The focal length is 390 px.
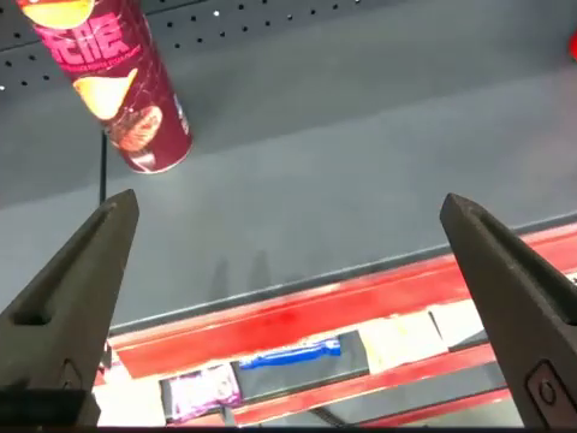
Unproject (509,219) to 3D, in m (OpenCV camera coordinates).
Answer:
(0.153, 0.002, 0.280)

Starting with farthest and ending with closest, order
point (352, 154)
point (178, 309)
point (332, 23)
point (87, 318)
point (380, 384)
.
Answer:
point (380, 384) > point (332, 23) > point (352, 154) > point (178, 309) > point (87, 318)

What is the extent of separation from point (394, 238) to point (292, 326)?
9.4 centimetres

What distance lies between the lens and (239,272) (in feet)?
0.896

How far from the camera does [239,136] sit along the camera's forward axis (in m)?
0.350

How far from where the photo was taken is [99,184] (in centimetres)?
33.5

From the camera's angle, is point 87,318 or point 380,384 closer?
point 87,318

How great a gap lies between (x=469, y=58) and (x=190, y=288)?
1.079 ft

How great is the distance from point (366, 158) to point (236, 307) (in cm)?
15.9

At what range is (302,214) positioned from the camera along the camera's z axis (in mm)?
297

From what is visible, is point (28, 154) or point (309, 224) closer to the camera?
point (309, 224)

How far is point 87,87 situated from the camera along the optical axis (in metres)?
0.265

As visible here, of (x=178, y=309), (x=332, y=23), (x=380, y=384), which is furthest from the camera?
(x=380, y=384)

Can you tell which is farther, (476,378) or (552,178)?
(476,378)

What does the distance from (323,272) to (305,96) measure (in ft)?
0.598

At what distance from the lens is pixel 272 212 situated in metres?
0.301

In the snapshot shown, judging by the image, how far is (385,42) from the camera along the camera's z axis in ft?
1.328

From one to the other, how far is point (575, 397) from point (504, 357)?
2.3 centimetres

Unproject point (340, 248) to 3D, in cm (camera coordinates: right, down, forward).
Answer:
(3.7, 2.3, 27.8)

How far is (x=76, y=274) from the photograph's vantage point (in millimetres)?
85

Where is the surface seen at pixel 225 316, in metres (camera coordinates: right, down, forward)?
(-0.042, 0.067, 0.257)

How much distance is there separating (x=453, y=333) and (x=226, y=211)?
1.587ft

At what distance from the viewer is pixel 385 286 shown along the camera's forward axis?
26.7cm
